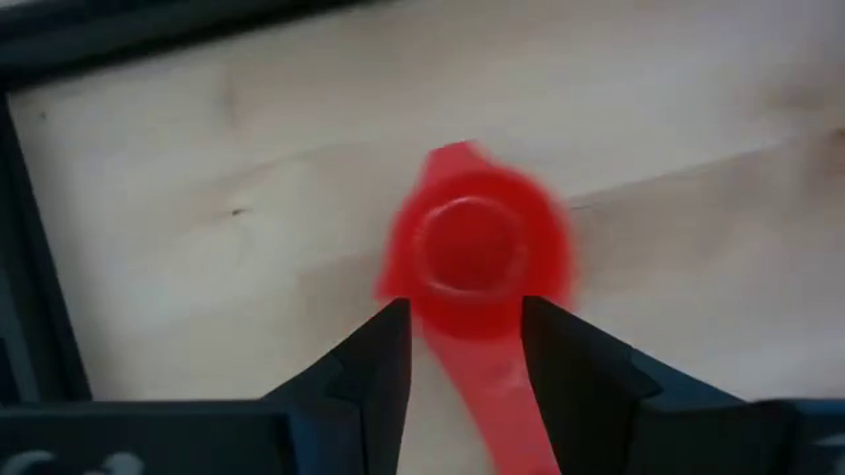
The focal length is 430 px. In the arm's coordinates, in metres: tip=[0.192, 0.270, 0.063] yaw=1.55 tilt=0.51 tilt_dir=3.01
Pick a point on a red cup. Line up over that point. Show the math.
Red cup: pixel (472, 251)
Going straight down, the gripper lands at: (449, 314)
Gap right in the image ≈ 0.008 m
Gap up in the image ≈ 0.022 m
Image right, in the arm's axes = (cos(yaw), sin(yaw)) = (cos(1.55), sin(1.55)) = (0.021, 1.000)
Image up, in the arm's axes = (-sin(yaw), cos(yaw)) = (-1.000, 0.021)
Move = gap right × image right + gap up × image up = 0.008 × (0.021, 1.000) + 0.022 × (-1.000, 0.021) = (-0.022, 0.008) m
Target = tip + move = (0.192, 0.270) + (-0.022, 0.008) = (0.170, 0.278) m
Length of the move = √((-0.022)² + 0.008²) = 0.023 m
Lined up before the move (within 0.02 m)? 0.023 ≥ 0.02, so no
